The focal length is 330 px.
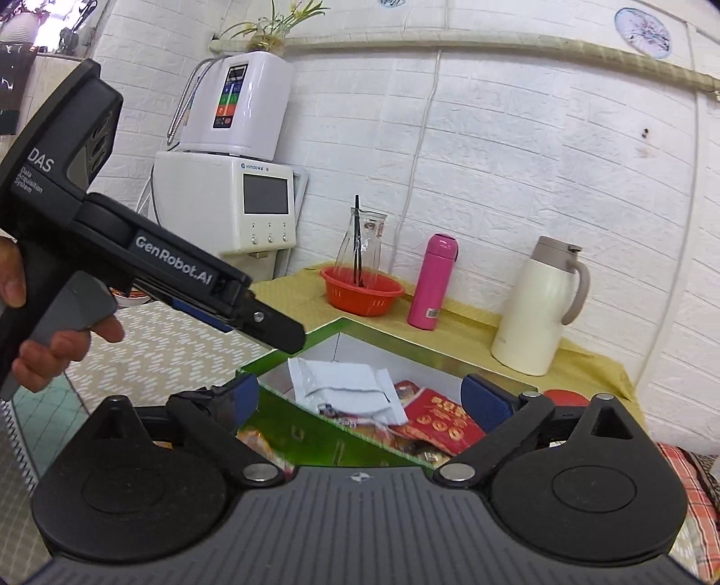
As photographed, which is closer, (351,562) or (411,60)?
(351,562)

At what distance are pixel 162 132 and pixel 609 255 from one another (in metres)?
1.29

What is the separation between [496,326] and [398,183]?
0.40 metres

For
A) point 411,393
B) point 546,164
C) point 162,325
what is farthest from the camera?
point 546,164

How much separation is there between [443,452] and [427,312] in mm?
430

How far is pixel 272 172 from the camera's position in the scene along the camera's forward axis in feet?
2.56

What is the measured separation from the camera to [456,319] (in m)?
0.73

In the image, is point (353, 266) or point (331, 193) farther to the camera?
point (331, 193)

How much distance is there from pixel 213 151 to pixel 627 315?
1.04 metres

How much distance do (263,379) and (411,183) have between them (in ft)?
1.94

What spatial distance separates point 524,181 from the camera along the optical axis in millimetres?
629

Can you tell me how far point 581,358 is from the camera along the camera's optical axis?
59.8 cm

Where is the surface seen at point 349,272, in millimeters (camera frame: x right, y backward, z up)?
(-26, -701, 43)

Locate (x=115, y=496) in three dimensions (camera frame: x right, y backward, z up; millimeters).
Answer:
(-43, -39, -36)

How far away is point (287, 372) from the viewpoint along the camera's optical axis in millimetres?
350

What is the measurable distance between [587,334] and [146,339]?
2.672 ft

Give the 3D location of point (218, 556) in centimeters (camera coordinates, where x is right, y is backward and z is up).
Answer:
(-2.0, -3.3, -3.8)

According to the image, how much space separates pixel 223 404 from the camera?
0.303ft

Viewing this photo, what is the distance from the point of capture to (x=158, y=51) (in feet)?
2.31

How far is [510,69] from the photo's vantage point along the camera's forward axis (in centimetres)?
58.8

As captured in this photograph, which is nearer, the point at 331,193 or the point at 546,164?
the point at 546,164

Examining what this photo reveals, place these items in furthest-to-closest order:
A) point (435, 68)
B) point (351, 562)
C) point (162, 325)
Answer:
point (435, 68), point (162, 325), point (351, 562)

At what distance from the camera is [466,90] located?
0.65 metres
